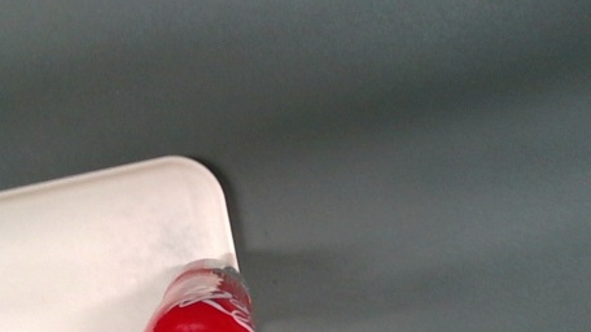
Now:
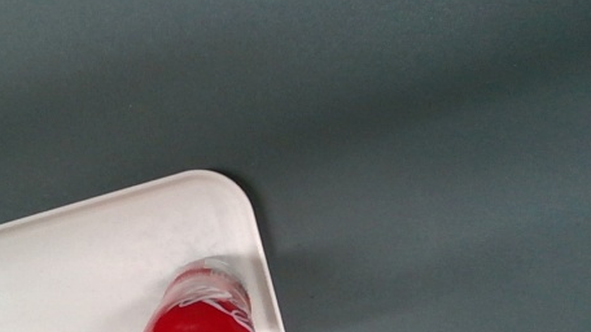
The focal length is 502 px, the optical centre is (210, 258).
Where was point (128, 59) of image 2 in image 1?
[118, 48]
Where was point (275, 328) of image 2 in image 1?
hidden
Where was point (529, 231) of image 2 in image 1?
[475, 235]
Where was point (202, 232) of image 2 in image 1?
[177, 215]
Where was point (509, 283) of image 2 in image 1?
[455, 281]
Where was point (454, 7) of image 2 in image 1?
[421, 24]
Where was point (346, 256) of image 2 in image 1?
[308, 246]
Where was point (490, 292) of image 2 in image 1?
[437, 288]
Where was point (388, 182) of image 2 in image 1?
[351, 180]
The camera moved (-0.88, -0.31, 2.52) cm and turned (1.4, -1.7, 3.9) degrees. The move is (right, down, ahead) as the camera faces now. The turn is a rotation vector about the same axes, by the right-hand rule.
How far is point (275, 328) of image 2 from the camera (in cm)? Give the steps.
Same point in image 1: hidden, so can't triangulate
Depth by eye: about 32.2 cm
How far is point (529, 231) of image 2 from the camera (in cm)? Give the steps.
Same point in image 1: (475, 235)
Lens distortion: small
Without the rotation = (475, 235) rotated by (-1.4, 1.7, -3.9) degrees = (492, 228)
Disparity in x = 492 - 529 = -37 px
Pixels from centre = 492 - 210 = 282 px
Depth = (focal length * move right - pixels from centre * move ahead) / disparity = (502 * (-0.88) - 282 * 2.52) / (-37) = (-441.76 - 710.64) / (-37) = -1152.4 / (-37) = 31.1 cm
